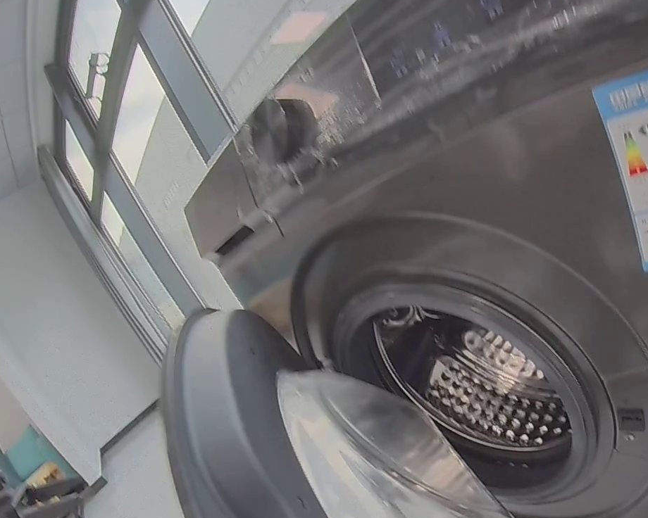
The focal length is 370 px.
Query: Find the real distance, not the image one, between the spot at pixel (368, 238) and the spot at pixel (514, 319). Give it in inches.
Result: 5.4 inches
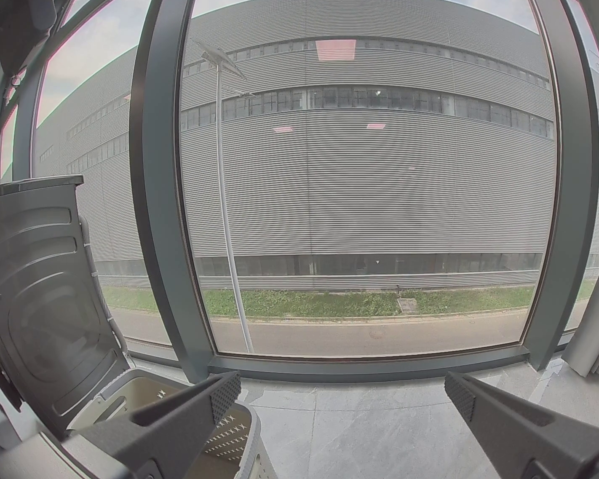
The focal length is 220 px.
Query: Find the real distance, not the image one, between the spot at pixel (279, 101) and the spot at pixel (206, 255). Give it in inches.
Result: 22.5 inches
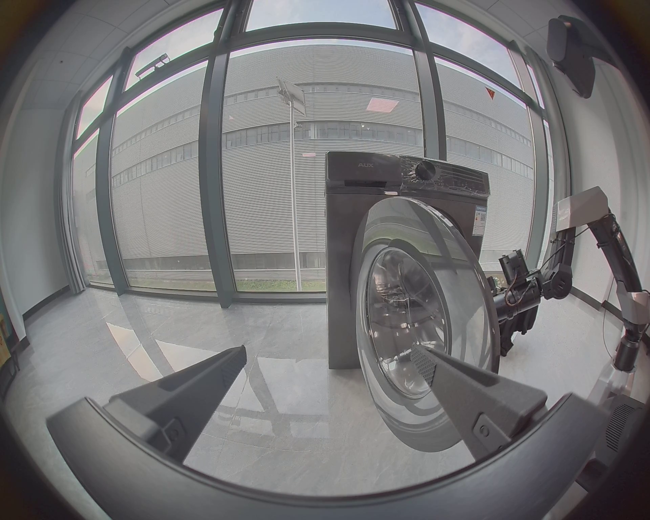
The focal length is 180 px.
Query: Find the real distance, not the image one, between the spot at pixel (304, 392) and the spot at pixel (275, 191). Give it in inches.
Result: 43.3 inches
